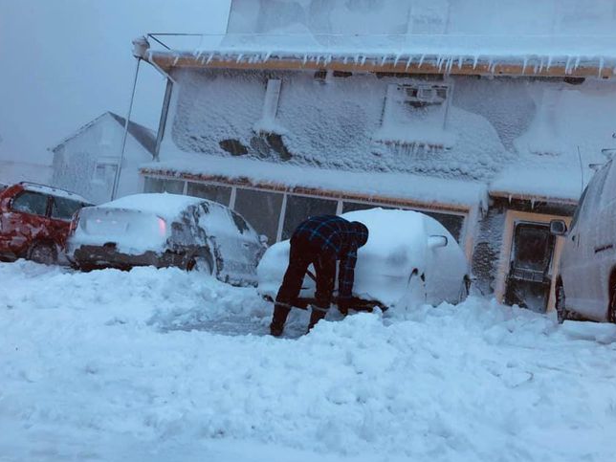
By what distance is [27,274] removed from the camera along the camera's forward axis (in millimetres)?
7825

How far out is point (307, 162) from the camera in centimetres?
1311

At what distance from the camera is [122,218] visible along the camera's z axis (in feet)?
23.4

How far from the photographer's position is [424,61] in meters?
12.0

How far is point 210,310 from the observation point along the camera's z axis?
20.5ft

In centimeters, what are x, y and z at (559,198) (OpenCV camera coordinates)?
(468, -61, 1072)

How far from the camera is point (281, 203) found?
13050mm

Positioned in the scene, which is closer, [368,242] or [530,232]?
[368,242]

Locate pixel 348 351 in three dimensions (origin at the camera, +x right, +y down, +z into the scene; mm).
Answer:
(271, 803, 3849)

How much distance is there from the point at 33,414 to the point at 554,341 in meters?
3.84

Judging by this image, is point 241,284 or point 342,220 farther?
point 241,284

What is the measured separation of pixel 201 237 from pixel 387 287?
3224 mm

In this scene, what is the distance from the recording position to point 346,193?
12.1m

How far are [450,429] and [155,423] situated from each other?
4.87 ft

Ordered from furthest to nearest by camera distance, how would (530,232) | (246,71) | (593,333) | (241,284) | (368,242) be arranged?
1. (246,71)
2. (530,232)
3. (241,284)
4. (368,242)
5. (593,333)

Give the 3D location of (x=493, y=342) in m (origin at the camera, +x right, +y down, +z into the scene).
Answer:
(1.47, 0.89, 4.58)

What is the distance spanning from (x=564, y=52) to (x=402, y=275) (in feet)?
28.3

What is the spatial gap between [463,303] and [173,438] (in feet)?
13.5

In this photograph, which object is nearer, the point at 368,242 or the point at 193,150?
the point at 368,242

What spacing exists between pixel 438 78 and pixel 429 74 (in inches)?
8.6

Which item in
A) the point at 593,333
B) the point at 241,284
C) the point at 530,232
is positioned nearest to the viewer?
the point at 593,333

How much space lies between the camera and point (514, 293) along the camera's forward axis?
11.4 meters

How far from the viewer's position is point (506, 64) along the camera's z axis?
11530mm
